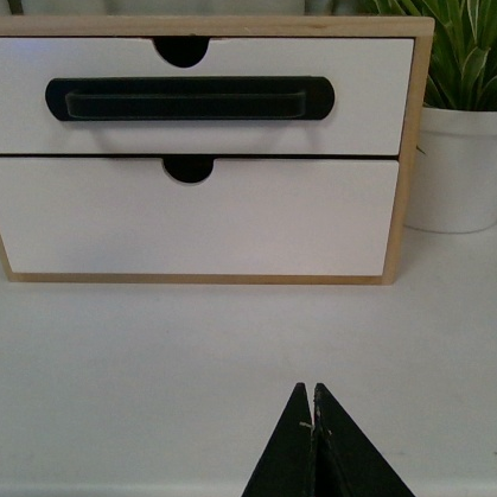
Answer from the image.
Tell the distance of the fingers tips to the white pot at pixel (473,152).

The white pot is 441 millimetres away.

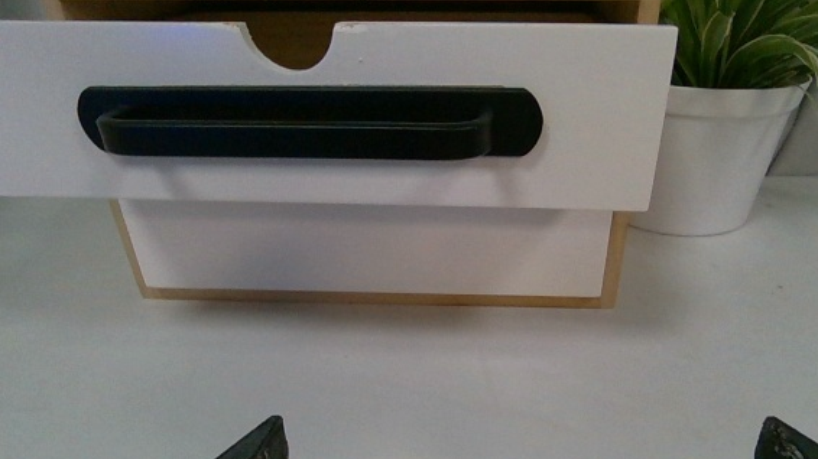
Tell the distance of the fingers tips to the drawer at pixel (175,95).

The drawer at pixel (175,95) is 229 millimetres away.

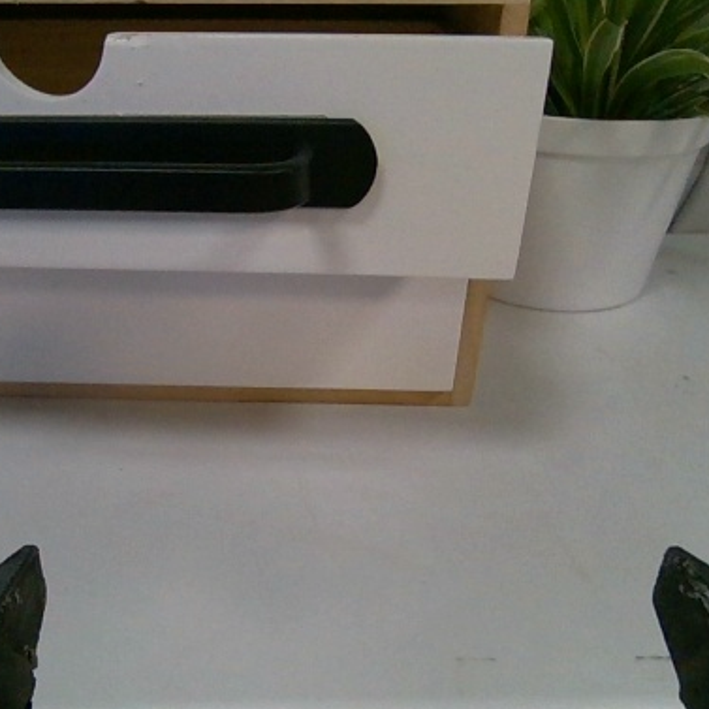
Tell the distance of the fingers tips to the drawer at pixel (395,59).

The drawer at pixel (395,59) is 188 millimetres away.

